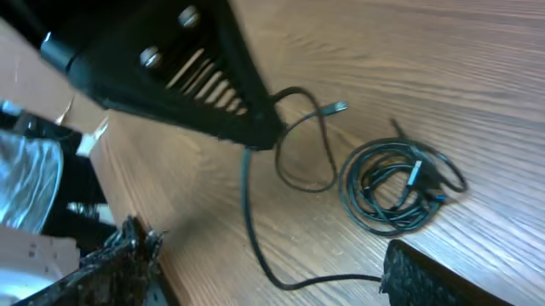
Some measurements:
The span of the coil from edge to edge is 12 cm.
